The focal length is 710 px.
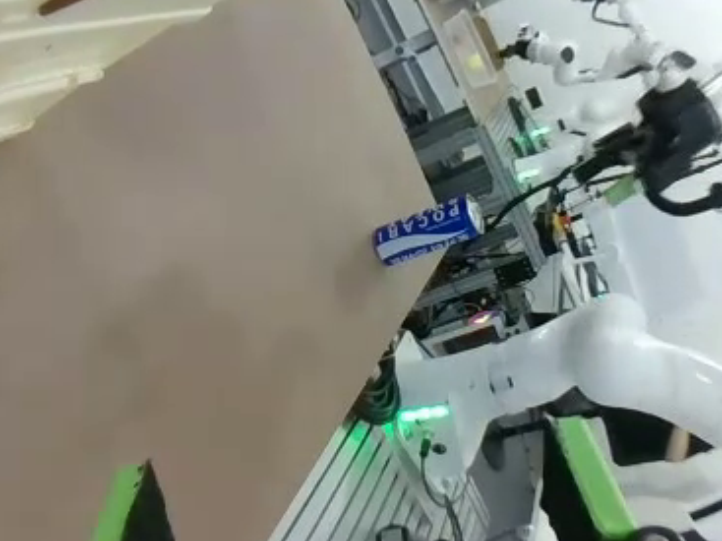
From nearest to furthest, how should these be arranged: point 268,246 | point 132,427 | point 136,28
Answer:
point 136,28, point 132,427, point 268,246

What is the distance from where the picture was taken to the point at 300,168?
0.841 m

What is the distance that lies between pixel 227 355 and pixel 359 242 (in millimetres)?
359

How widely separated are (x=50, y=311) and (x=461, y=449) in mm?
747

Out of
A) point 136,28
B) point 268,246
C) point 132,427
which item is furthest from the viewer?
point 268,246

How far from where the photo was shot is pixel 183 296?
58.1cm

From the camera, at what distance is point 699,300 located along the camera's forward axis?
339.9 centimetres

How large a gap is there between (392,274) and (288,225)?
0.838 feet

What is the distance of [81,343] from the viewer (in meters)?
0.465

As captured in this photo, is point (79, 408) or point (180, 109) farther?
point (180, 109)

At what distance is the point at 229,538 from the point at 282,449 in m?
0.117

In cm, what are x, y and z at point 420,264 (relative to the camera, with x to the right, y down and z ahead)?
(9.4, -0.9, 112.6)

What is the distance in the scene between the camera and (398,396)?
42.12 inches

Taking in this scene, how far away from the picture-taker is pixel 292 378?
0.683m

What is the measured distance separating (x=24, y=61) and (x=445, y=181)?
8.001 ft

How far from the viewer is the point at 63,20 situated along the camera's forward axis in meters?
0.250

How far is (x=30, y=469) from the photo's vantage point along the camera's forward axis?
390mm

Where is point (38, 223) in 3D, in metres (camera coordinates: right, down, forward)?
(-0.223, -0.032, 0.458)

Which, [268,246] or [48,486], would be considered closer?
[48,486]

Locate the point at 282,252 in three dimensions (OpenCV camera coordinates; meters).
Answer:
(-0.082, -0.018, 0.744)

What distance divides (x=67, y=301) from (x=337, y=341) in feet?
1.211

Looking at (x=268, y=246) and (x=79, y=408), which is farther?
(x=268, y=246)

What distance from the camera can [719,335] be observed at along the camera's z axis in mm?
3429
